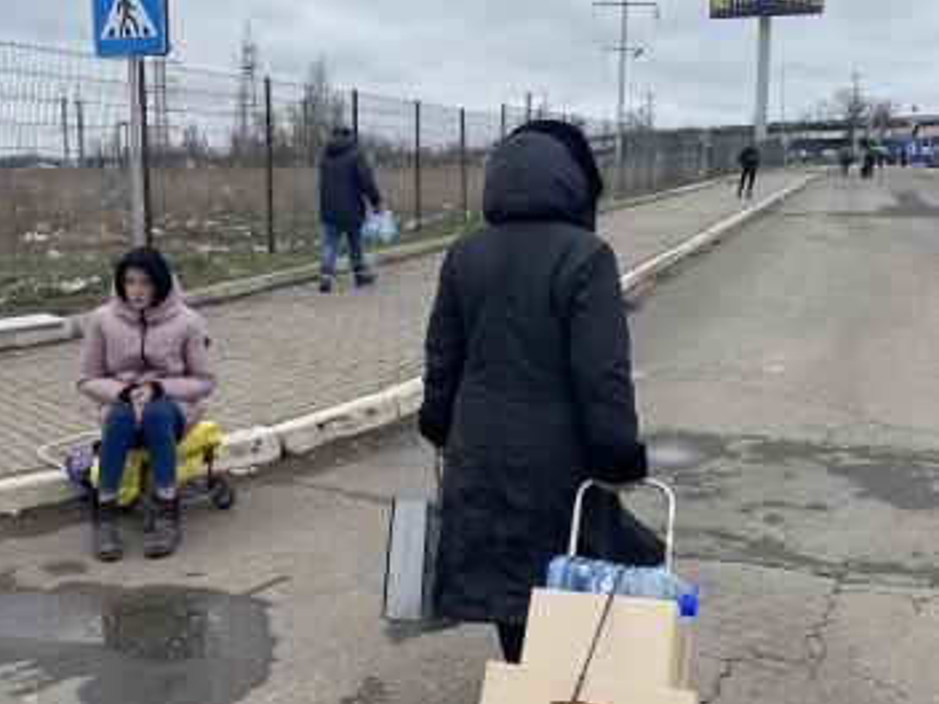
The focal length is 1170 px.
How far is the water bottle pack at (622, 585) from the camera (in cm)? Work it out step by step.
Opposite edges: (548, 566), (699, 598)
True span ≈ 39.5 cm
Span in pixels = √((699 − 548)² + (598 − 566)²) = 154 px
Depth = focal length × true span ÷ span in pixels = 1170 × 39.5 ÷ 154 = 300.1 cm
